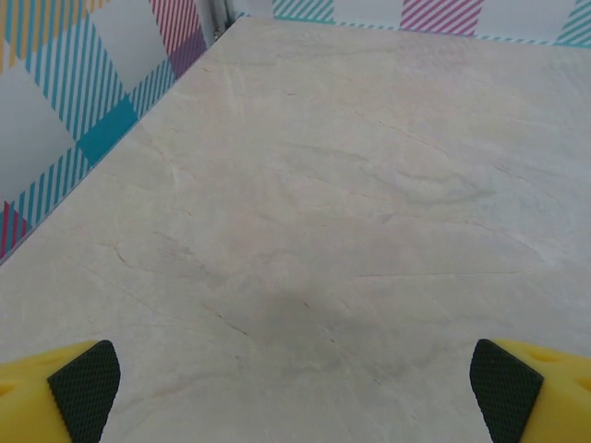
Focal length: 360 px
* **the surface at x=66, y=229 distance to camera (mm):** 280
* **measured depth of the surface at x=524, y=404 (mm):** 73
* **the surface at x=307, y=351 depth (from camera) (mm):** 209
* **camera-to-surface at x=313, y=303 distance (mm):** 227
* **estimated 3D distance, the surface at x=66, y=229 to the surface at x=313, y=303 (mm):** 202
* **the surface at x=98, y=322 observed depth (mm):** 230
